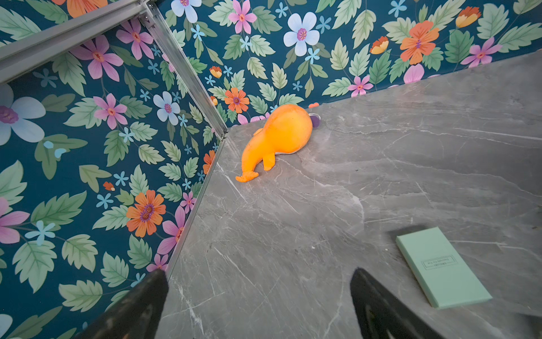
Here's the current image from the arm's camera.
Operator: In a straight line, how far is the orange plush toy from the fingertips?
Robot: 37.0 cm
